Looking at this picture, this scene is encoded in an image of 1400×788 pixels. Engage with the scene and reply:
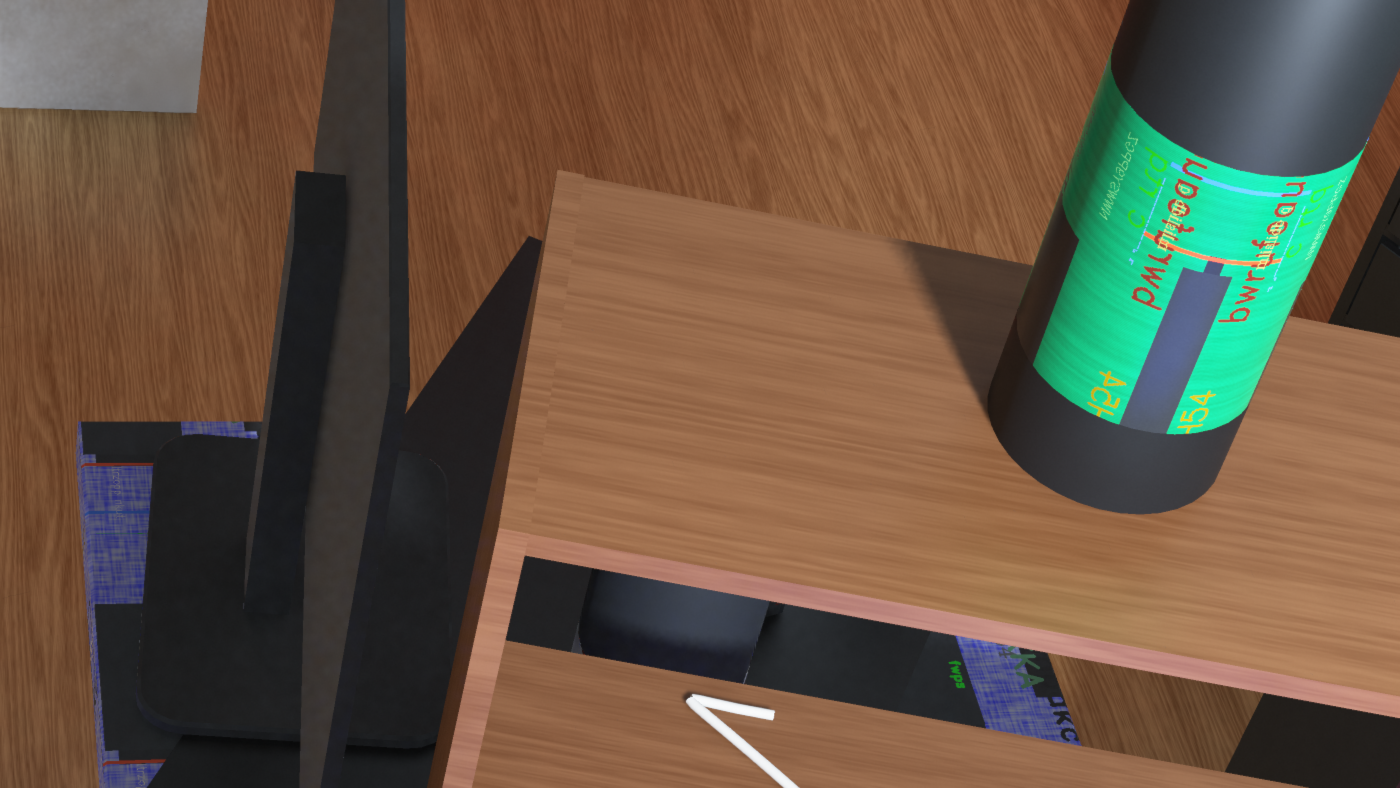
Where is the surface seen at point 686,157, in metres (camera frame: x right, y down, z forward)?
(-0.015, -0.271, 3.388)

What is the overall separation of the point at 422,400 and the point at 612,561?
81.8cm

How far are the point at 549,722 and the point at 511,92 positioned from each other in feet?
7.249

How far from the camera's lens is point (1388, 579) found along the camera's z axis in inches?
40.96

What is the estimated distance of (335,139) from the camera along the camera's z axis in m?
1.614

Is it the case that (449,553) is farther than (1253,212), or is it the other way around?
(449,553)

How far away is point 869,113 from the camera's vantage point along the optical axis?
3518 millimetres

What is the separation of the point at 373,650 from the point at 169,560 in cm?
12.6

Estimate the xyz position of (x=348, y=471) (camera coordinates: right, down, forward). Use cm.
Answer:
(-15.7, 3.5, 132.1)

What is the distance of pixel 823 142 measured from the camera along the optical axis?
345.9cm

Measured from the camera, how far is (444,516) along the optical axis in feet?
5.591

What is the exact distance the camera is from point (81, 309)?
301.1 centimetres

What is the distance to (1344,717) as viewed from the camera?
80.35 inches

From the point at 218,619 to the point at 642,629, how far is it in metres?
0.313

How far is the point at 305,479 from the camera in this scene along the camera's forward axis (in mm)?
1555

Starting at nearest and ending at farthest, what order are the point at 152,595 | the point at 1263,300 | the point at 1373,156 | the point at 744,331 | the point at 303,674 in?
the point at 1263,300
the point at 744,331
the point at 303,674
the point at 152,595
the point at 1373,156

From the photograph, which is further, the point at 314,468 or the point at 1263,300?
the point at 314,468

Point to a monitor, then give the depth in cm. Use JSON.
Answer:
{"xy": [318, 463], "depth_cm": 152.1}
